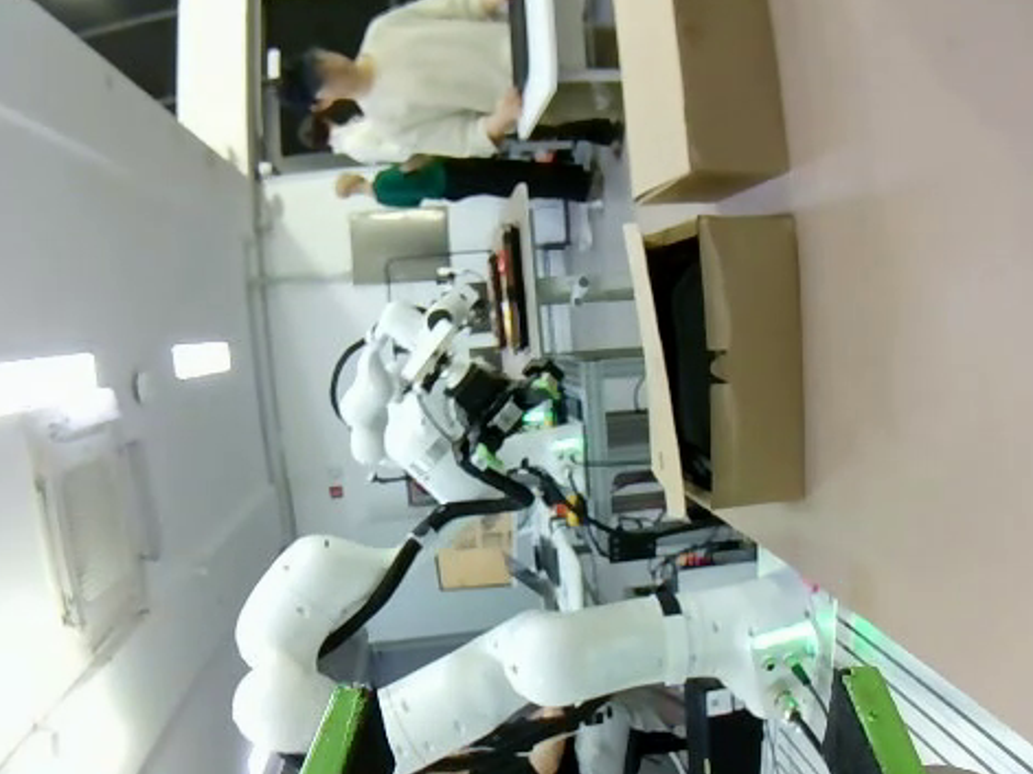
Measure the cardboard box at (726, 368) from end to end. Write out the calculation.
Physical size ≈ 23.9 cm
Endpoints: (708, 215), (742, 505)
Size in pixels = √((742 − 708)² + (505 − 215)²) = 292 px
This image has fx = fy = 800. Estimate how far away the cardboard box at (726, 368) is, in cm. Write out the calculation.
Distance = focal length × physical size ÷ size in pixels = 800 × 23.9 ÷ 292 = 65.5 cm
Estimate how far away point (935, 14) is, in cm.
37.3
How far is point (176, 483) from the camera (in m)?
3.62
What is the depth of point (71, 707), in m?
2.30
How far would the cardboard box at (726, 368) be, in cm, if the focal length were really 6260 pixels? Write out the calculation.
Distance = focal length × physical size ÷ size in pixels = 6260 × 23.9 ÷ 292 = 512.4 cm
